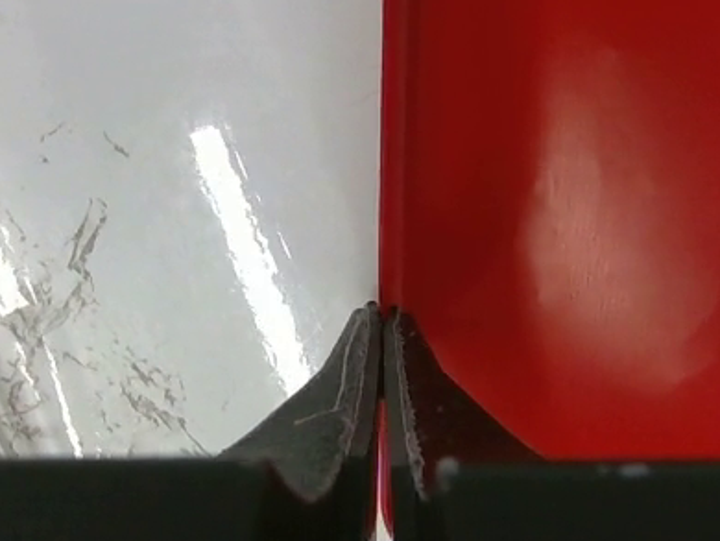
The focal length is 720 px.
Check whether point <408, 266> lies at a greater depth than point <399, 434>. Yes
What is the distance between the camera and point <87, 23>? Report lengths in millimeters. 145 millimeters
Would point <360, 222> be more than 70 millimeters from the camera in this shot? Yes
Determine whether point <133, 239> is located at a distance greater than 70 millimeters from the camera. Yes
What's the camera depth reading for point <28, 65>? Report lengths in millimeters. 149 millimeters
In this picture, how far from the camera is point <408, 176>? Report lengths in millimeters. 145 millimeters
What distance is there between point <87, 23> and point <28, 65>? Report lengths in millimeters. 16 millimeters
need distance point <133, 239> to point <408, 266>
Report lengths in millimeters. 61 millimeters
